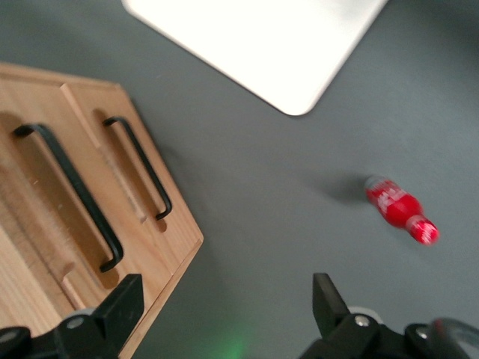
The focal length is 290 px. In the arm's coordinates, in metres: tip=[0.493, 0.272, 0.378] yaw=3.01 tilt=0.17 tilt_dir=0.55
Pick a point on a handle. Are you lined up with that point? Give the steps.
Handle: pixel (22, 131)
Where the gripper would land: (267, 158)
Offset right in the picture ≈ -0.224 m
Offset up in the picture ≈ 0.072 m
Picture right, in the arm's axes = (cos(yaw), sin(yaw)) = (cos(3.01), sin(3.01)) = (-0.991, 0.131)
Picture up, in the arm's axes = (-sin(yaw), cos(yaw)) = (-0.131, -0.991)
Move = offset right × picture right + offset up × picture up = -0.224 × (-0.991, 0.131) + 0.072 × (-0.131, -0.991) = (0.213, -0.101) m
Target = tip + move = (0.493, 0.272) + (0.213, -0.101) = (0.706, 0.171) m
Distance to move = √(0.213² + (-0.101)²) = 0.236 m
Lined up (within 0.02 m)? 0.236 ≥ 0.02, so no
